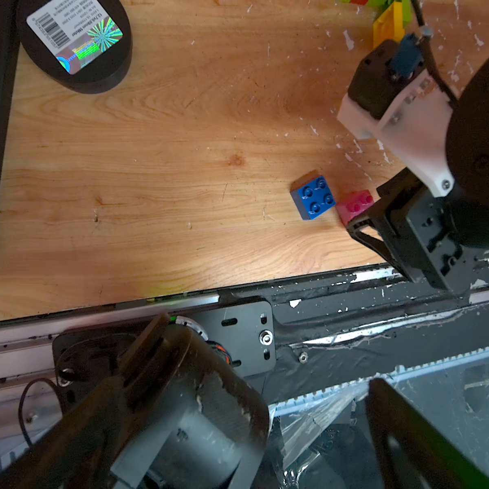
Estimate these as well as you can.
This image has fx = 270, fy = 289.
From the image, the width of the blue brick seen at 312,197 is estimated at 36mm.
